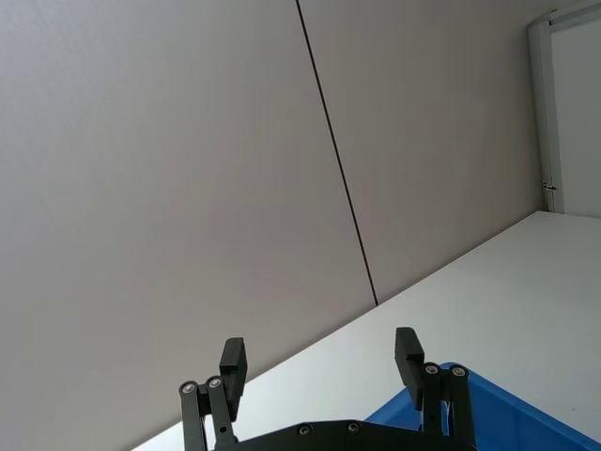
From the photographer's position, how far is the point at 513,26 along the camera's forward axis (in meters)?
0.656

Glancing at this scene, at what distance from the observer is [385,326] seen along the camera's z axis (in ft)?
1.846

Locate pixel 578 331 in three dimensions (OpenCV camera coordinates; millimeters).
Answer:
(337, 135, 446)

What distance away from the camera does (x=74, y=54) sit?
0.388 metres

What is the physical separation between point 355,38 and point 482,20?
259mm

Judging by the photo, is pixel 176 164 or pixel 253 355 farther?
pixel 253 355

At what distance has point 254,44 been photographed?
0.469 metres

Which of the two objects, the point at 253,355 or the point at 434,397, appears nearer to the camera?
the point at 434,397

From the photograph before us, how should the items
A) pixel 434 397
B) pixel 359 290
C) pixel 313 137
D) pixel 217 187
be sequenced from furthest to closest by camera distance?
pixel 359 290, pixel 313 137, pixel 217 187, pixel 434 397

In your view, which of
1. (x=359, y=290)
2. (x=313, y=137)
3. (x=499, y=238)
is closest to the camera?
(x=313, y=137)

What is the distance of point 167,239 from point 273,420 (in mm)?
258

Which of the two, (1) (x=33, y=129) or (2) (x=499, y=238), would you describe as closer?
(1) (x=33, y=129)

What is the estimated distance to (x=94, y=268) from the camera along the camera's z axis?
424 mm

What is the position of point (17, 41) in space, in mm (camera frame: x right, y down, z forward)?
(-284, -178, 367)

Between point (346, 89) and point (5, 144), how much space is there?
0.417m

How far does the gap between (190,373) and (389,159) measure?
42.9 centimetres

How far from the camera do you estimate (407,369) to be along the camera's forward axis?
163 millimetres

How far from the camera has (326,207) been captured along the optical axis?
21.71 inches

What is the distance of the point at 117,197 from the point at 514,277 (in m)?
0.583

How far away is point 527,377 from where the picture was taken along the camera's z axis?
1.335 feet

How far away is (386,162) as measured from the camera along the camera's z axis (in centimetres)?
58.8

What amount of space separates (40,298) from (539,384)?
550 mm

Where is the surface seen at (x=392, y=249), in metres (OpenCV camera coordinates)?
(0.152, 0.049, 0.620)
